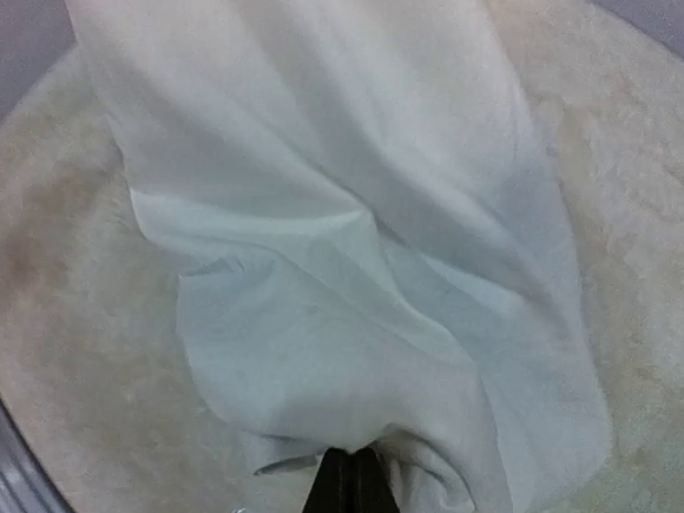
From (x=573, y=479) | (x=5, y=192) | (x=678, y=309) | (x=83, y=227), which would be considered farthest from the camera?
(x=5, y=192)

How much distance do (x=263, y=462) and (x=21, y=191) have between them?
35.8cm

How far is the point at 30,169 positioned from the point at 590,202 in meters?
0.52

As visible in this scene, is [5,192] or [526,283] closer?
[526,283]

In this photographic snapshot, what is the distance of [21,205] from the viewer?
31.5 cm

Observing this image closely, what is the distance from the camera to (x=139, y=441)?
0.23m

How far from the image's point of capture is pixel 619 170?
266 mm

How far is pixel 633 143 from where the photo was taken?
0.27 metres

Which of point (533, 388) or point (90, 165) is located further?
point (90, 165)

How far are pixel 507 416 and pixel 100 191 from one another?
1.171ft

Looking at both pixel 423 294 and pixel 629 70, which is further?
pixel 629 70

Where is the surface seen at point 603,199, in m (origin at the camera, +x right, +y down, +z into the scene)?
(0.198, -0.043, 0.259)

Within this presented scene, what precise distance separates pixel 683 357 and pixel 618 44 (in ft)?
1.04

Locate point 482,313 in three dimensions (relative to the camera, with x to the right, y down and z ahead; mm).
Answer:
(86, 34, 233)

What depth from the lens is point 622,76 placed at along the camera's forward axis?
298 millimetres

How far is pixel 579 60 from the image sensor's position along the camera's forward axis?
307mm

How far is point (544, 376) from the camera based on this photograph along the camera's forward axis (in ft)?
0.72

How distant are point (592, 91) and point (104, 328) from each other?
0.45m

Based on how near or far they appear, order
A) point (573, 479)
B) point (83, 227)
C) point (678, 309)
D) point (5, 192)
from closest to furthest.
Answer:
point (573, 479) → point (678, 309) → point (83, 227) → point (5, 192)

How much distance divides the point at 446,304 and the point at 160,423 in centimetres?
20.3

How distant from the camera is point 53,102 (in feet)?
1.19

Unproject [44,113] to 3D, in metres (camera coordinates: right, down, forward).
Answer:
(-0.345, -0.165, 0.358)

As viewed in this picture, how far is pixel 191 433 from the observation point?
0.23 metres
